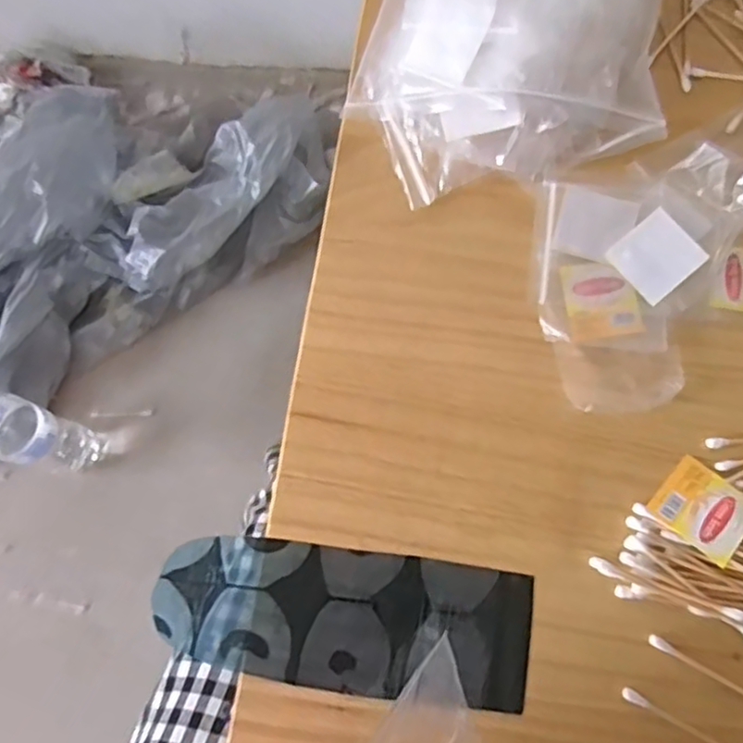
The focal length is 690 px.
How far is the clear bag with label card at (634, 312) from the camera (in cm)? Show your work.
Edges: (624, 186), (624, 413)
Real size ≈ 12.1 cm
Apparent size = 413 - 186 = 227 px
Distance from the camera = focal length × real size / apparent size = 690 × 12.1 / 227 = 36.8 cm
